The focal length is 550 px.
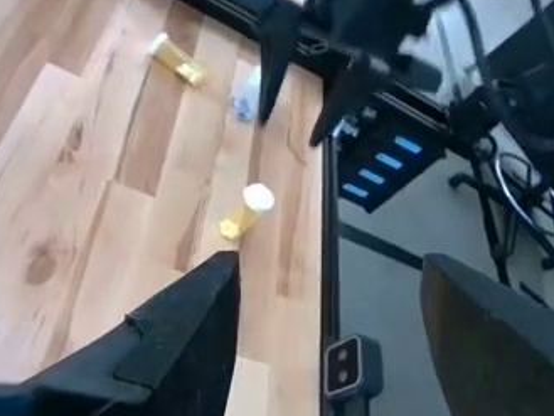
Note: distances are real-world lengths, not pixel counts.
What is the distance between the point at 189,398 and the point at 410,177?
83.6cm

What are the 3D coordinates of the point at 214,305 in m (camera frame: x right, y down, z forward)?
(-0.009, 0.014, 0.081)

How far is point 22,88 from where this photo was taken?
47.7 centimetres

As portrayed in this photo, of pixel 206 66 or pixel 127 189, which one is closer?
pixel 127 189

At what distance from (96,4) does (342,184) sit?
1.508 feet

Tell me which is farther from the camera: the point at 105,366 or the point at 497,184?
the point at 497,184

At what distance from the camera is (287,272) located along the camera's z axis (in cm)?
53.0

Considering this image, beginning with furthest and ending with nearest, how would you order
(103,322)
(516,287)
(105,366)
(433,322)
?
(516,287)
(103,322)
(433,322)
(105,366)

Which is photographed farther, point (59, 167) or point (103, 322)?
point (59, 167)

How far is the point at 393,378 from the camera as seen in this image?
1.624 metres

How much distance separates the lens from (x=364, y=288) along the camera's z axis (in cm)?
176.0

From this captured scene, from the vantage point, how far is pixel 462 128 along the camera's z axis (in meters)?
0.820

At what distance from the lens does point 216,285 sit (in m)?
0.087

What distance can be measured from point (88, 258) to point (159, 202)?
0.087 meters

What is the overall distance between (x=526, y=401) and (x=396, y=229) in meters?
1.973

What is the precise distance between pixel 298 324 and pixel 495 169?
2247 mm

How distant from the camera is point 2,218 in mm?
409

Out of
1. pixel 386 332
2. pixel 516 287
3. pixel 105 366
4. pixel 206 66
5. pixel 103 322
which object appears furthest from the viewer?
pixel 516 287

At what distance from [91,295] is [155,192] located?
0.386 feet

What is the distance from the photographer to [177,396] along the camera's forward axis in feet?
0.209

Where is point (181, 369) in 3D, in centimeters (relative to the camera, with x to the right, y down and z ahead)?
(-1.1, 1.9, 6.5)

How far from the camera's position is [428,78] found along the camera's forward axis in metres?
0.409

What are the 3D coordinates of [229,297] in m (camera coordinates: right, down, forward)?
(-0.008, 0.015, 0.091)
